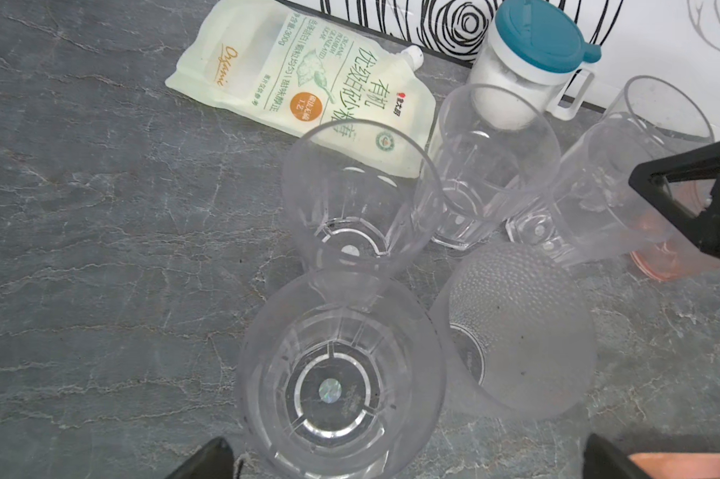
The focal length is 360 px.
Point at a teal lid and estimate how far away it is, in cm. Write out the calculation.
Pixel: (540, 34)
Opposite edges: (506, 0), (576, 68)
Size in pixels = sqrt((576 - 506)^2 + (68 - 0)^2) = 98 px
Real size: about 8.3 cm
Depth = focal length * real size / size in pixels = 360 * 8.3 / 98 = 30.5 cm
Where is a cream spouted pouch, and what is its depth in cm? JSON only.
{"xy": [271, 63], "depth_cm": 30.6}
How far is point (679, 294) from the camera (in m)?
0.34
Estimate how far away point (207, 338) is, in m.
0.22
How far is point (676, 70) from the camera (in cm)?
42.7
